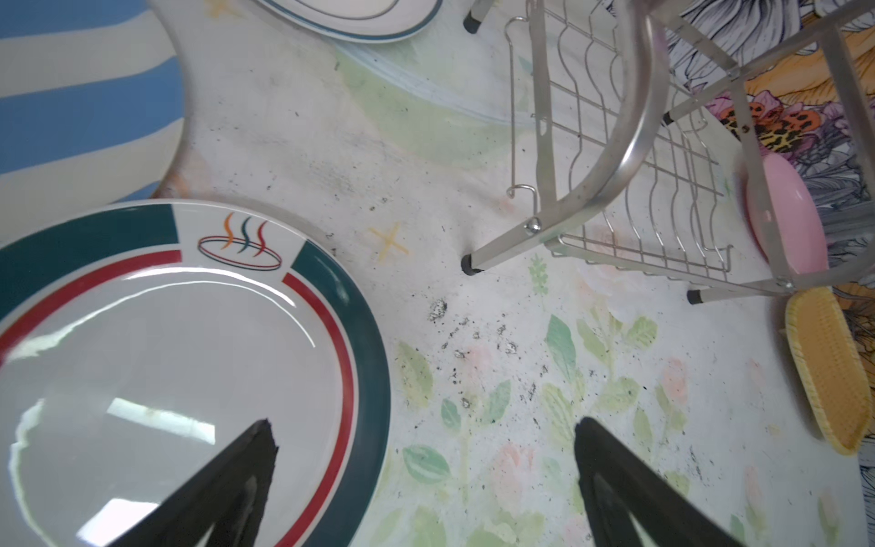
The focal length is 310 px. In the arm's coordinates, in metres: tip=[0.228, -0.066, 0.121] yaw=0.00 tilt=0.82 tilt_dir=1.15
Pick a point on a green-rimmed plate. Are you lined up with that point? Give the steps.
Green-rimmed plate: pixel (190, 361)
Going straight down, the gripper lands at: (356, 398)
Gap right in the picture: about -0.086 m
Gap up in the picture: about 0.021 m
Picture right, in the arm's axes = (cos(yaw), sin(yaw)) = (cos(0.00), sin(0.00)) = (1.000, 0.000)
Picture up, in the arm's axes = (-sin(yaw), cos(yaw)) = (0.000, 1.000)
Move = gap right * picture right + gap up * picture up = -0.086 * (1.000, 0.000) + 0.021 * (0.000, 1.000) = (-0.086, 0.021) m
Goal = tip + move = (0.228, -0.066) + (-0.086, 0.021) = (0.142, -0.045) m
Distance to move = sqrt((-0.086)^2 + 0.021^2) = 0.089 m
Lined up (within 0.02 m)? 0.089 >= 0.02, so no
